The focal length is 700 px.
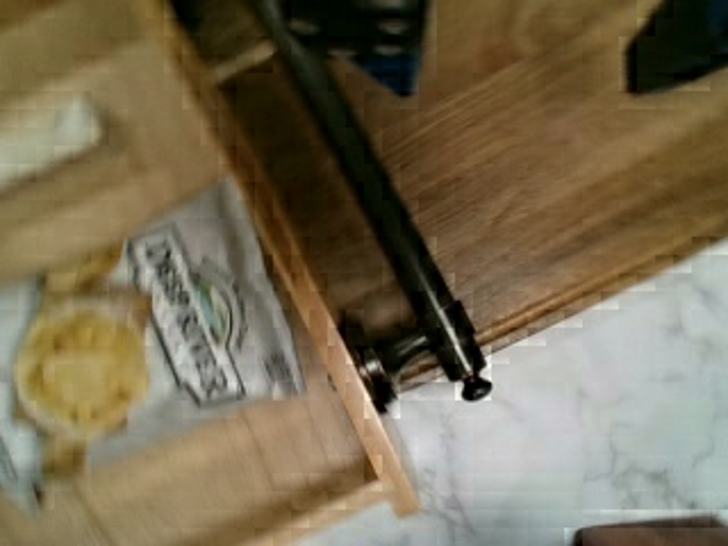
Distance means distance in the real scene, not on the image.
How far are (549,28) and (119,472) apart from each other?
0.364 meters

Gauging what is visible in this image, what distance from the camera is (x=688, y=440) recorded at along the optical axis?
0.417 meters

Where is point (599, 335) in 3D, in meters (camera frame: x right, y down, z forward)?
(0.144, 0.038, 0.425)

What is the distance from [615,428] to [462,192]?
0.169m

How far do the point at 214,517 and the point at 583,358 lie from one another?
0.235 m

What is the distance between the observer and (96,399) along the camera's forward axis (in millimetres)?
368

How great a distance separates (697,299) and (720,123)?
0.348 ft

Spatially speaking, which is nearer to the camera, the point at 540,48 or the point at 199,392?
the point at 199,392

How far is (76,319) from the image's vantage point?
376mm

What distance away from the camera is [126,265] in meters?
0.382

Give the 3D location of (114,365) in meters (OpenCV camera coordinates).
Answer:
(-0.129, 0.048, 0.370)

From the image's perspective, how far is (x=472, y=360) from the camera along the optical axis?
344 mm

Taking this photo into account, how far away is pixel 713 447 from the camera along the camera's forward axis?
41.5cm

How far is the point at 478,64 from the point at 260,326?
0.675 ft

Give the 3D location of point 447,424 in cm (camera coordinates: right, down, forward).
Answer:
(5.1, 9.2, 42.6)

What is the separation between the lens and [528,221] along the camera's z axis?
1.372 ft

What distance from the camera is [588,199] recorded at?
1.368 feet

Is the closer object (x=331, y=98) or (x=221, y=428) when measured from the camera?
(x=331, y=98)

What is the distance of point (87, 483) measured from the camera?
0.404m

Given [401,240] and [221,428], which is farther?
[221,428]

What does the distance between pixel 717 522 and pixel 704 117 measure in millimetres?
240
